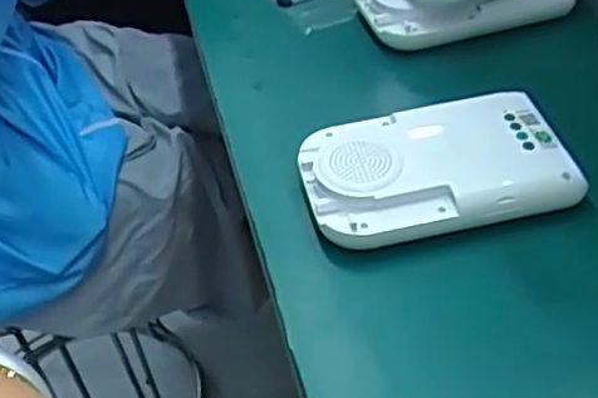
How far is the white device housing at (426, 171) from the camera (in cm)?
44.7
